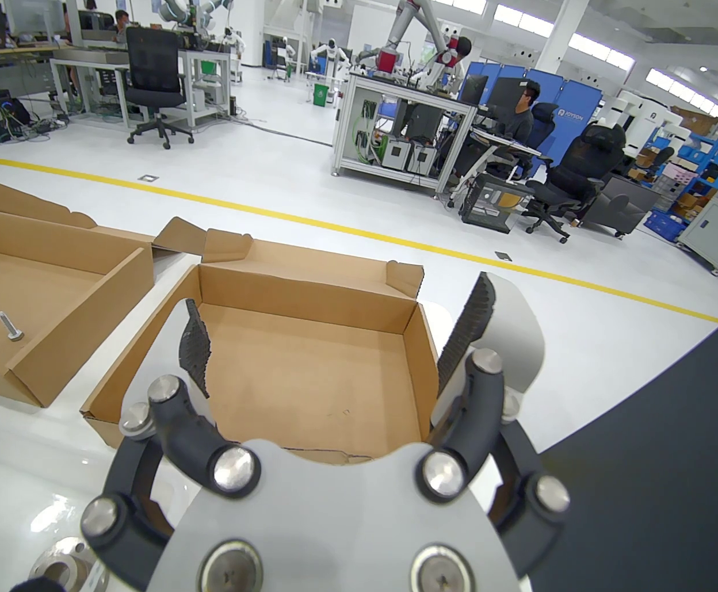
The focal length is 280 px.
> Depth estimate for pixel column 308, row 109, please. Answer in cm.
Somewhere near 472.7 cm.
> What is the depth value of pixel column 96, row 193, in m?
I'd say 1.711 m.
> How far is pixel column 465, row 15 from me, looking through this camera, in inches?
202.8 in.
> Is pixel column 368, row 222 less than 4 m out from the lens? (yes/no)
Yes
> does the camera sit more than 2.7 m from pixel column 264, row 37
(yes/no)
Yes
